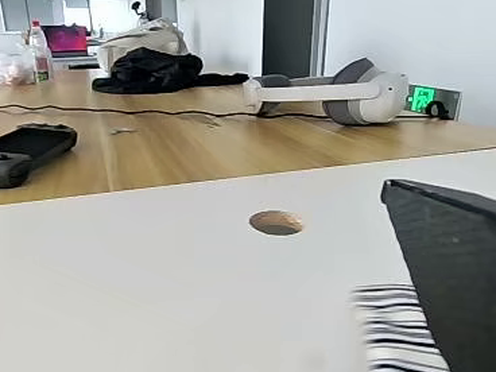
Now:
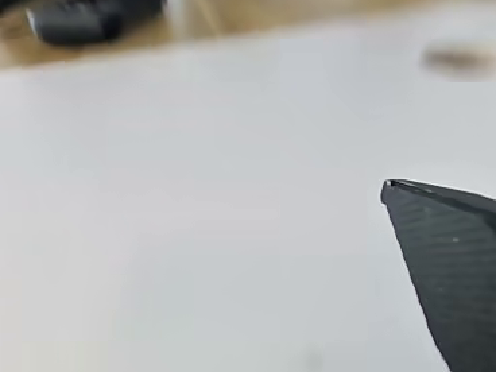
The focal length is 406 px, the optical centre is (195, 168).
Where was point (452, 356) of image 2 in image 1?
on the gripper
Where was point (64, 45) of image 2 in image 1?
out of view
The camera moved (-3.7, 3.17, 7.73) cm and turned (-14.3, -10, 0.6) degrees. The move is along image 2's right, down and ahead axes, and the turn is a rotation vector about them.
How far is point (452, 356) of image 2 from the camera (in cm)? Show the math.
Same point in image 1: it moves with the camera, so can't triangulate
Estimated depth ≈ 7.1 cm
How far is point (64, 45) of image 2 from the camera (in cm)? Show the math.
Same point in image 1: out of view, so can't triangulate
Estimated depth ≈ 42.8 cm
